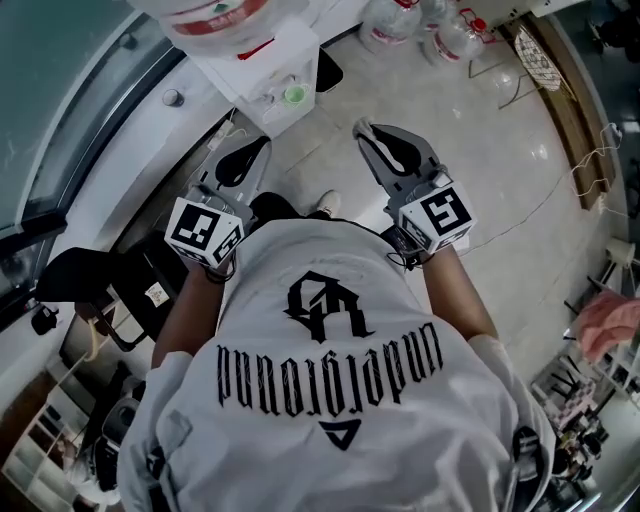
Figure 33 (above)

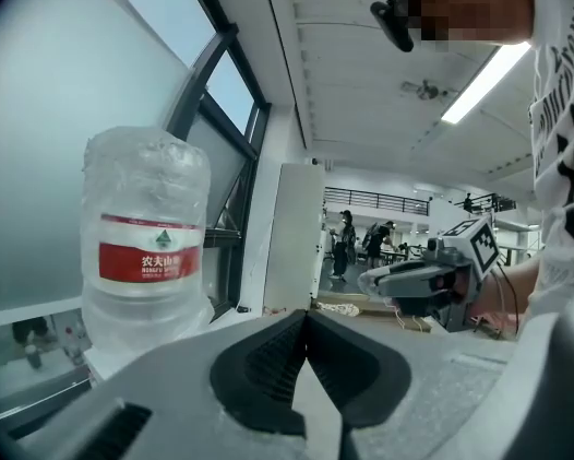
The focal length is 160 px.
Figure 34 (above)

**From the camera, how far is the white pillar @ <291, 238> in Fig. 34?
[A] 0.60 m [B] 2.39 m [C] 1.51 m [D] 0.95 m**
[C] 1.51 m

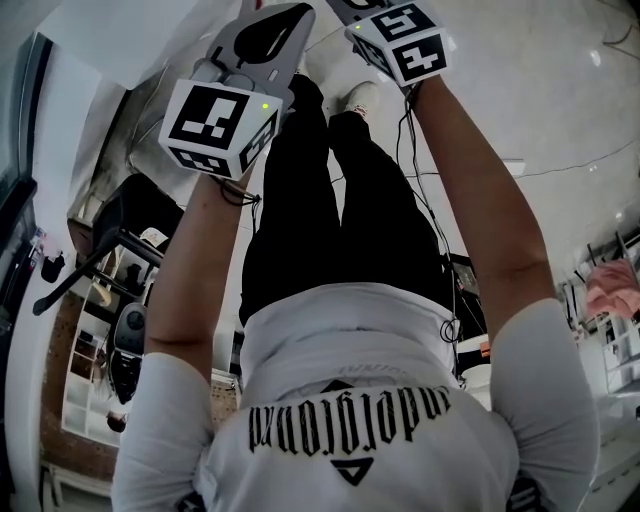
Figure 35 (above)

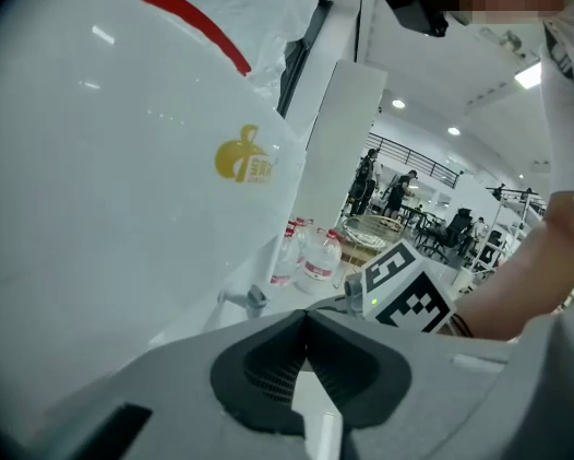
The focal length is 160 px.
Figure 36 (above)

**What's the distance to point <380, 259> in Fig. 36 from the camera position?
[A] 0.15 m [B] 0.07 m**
[A] 0.15 m

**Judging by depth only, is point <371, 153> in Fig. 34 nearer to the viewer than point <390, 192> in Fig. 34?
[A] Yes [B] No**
[A] Yes

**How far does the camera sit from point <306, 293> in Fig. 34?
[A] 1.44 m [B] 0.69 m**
[A] 1.44 m

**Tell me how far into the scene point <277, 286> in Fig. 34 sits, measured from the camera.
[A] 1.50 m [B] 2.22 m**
[A] 1.50 m

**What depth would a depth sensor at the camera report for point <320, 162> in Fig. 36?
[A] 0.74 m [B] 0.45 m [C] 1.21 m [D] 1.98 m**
[C] 1.21 m

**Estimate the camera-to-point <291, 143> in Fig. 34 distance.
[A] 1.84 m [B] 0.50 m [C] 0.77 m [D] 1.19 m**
[A] 1.84 m

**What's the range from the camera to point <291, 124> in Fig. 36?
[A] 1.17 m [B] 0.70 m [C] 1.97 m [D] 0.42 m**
[A] 1.17 m

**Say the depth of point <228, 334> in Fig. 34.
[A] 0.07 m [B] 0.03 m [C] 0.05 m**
[A] 0.07 m

